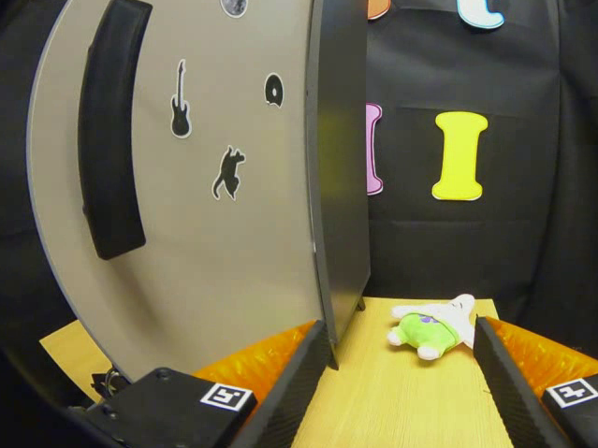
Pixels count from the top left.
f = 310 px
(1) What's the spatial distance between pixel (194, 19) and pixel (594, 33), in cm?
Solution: 93 cm
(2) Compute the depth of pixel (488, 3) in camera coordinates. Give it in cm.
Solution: 54 cm
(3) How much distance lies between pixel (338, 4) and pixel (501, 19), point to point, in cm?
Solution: 63 cm
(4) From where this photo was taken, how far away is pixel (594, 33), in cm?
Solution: 32 cm
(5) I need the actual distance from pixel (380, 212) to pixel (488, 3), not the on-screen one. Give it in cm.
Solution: 87 cm
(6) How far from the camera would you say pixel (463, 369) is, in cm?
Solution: 47 cm
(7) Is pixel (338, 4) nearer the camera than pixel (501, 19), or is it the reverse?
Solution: pixel (338, 4)
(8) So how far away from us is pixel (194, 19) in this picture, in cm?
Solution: 17 cm
